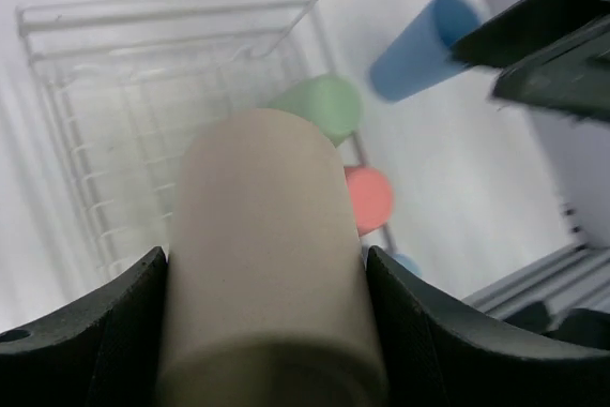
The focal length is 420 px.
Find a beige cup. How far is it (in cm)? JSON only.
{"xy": [273, 374], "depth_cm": 9.6}
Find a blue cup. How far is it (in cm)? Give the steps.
Location: (415, 62)
Edge pixels: (405, 30), (453, 76)
Apparent size = √((453 - 405)² + (76 - 30)²) = 66 px
Real size ≈ 7.4 cm
Depth = focal length · real size / apparent size = 420 · 7.4 / 66 = 47.1 cm
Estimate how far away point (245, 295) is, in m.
0.100
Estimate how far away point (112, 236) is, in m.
0.395
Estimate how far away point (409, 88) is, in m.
0.509
